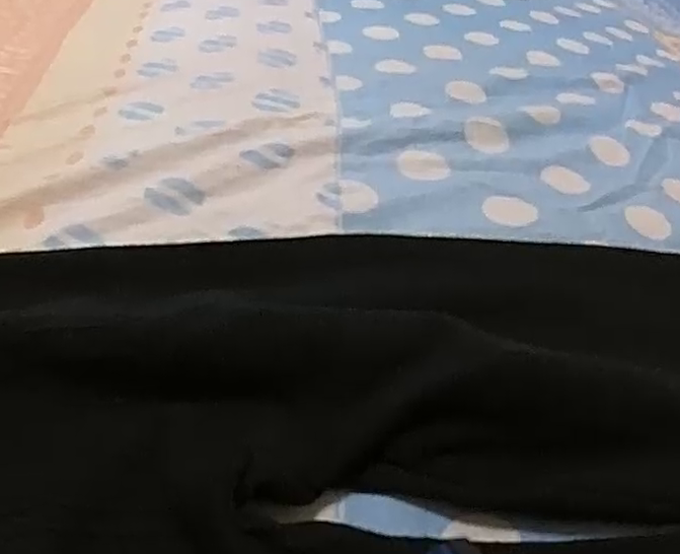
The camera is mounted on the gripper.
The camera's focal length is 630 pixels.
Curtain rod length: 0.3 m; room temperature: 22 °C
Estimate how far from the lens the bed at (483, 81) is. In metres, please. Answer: 0.445
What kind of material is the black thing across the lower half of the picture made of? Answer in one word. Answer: Fabric
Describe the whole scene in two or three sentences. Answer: A black piece of fabric, possibly a garment, lies across the lower part of the view with some soft folds in it. Behind it is a slightly wrinkled patterned cloth with a blue dotted section, a white section with striped blue dots, and cream and pinkish areas at the left. A bit of the blue and white cloth also shows through a gap near the bottom.
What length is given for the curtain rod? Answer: 0.3 m
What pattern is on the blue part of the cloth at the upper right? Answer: It has white polka dots on a blue background.
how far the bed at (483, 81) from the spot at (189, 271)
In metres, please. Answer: 0.290
